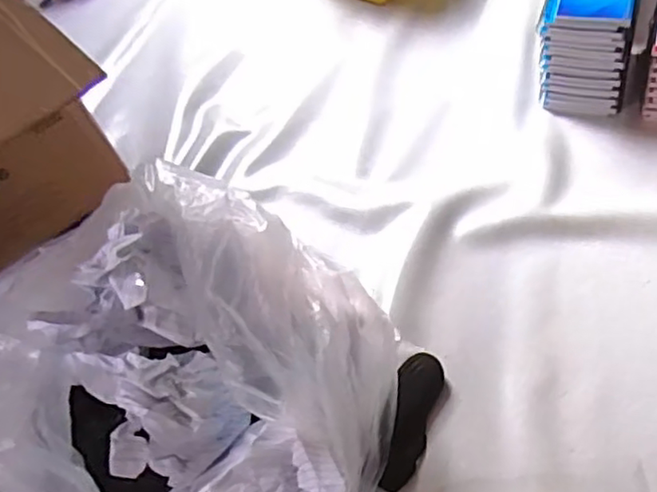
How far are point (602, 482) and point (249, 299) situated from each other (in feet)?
1.008

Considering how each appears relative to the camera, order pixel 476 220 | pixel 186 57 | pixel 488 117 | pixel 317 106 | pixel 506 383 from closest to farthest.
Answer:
pixel 506 383
pixel 476 220
pixel 488 117
pixel 317 106
pixel 186 57

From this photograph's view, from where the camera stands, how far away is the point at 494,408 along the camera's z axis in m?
0.518

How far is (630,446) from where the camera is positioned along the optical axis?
0.466 metres

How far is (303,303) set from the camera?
48.0 centimetres

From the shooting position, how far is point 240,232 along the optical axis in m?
0.480

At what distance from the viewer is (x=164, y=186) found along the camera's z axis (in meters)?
0.496

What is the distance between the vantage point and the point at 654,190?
2.062 ft

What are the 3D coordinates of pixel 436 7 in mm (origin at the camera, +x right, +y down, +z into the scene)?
(159, -334, 904)

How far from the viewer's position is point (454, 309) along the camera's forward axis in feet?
1.945

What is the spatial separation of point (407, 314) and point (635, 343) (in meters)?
0.214

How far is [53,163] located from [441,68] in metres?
0.454

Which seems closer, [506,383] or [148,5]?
[506,383]

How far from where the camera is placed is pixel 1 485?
0.422 m

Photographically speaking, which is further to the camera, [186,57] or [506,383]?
[186,57]

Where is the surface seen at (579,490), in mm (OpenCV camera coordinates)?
(198, 193, 457)

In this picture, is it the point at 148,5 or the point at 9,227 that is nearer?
the point at 9,227

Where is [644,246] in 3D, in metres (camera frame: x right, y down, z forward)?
(0.318, -0.001, 0.586)

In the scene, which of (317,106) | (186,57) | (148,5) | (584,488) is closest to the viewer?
(584,488)

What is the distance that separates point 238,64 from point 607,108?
1.535 ft

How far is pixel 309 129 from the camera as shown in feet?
2.644

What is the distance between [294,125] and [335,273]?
357 mm

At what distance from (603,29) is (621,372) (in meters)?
0.375
